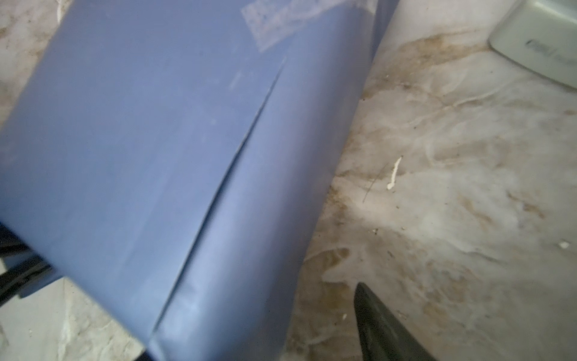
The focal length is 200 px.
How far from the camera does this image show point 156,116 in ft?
0.188

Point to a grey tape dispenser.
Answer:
[537, 47]

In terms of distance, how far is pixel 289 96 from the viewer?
53 millimetres

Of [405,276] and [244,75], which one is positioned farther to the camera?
[405,276]

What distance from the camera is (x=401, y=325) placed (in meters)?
0.068

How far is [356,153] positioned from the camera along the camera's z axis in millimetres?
122

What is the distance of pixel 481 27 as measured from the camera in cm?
11.8

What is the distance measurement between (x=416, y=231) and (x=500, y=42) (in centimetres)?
10.6

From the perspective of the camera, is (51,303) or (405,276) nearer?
(405,276)

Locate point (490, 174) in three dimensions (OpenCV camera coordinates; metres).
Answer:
(0.105, -0.002, 0.103)

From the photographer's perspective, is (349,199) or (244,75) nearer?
(244,75)

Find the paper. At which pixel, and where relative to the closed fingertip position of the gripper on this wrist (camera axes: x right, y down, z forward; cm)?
(156, 156), offset (-3.4, -5.6, -3.9)

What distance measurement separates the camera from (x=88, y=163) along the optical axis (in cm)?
6.2

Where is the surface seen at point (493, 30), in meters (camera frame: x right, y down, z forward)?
(0.121, -0.080, 0.116)

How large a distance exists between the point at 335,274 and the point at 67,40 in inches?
5.93

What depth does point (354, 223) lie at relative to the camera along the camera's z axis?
11.4cm

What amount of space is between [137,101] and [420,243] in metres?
0.133

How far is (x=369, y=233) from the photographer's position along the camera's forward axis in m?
0.111

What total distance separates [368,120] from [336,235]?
68mm
